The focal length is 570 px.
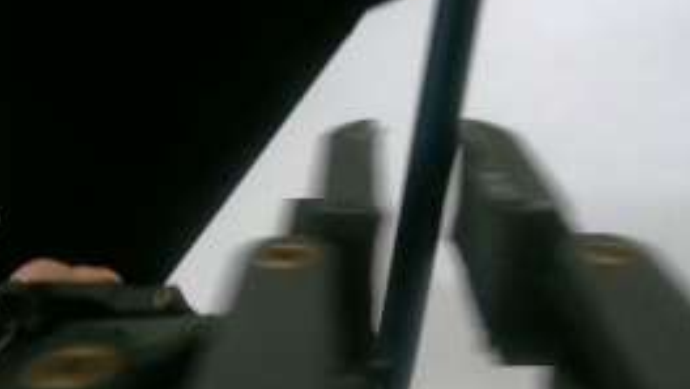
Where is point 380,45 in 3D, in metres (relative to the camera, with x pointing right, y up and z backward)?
(0.031, 0.128, -0.485)

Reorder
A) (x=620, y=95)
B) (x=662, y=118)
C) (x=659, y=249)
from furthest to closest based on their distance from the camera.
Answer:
(x=620, y=95) > (x=662, y=118) > (x=659, y=249)

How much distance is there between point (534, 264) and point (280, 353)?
0.040 metres

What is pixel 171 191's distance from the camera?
3.723ft

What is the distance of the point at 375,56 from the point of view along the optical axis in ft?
1.566

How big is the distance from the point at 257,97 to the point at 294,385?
120.9cm

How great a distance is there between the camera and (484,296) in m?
0.086

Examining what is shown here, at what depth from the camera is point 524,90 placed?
302mm

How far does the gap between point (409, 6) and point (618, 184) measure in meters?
0.326

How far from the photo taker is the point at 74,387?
0.185 ft

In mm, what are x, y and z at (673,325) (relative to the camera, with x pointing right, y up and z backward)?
(36, -14, -60)

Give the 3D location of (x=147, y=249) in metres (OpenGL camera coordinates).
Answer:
(-0.376, -0.105, -1.112)

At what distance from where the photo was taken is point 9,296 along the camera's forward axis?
16.0 cm

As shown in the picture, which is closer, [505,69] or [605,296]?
[605,296]

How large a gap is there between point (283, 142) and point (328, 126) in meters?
0.060

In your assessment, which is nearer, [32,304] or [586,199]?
[32,304]

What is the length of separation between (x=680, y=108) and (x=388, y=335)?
0.596ft

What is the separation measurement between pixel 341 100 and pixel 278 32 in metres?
0.843

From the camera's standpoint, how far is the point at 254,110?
122.6cm

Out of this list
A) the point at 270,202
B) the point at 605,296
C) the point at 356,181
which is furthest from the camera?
the point at 270,202

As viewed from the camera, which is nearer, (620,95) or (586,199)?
(586,199)

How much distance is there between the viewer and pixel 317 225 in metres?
0.082

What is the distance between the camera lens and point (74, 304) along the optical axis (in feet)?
0.495
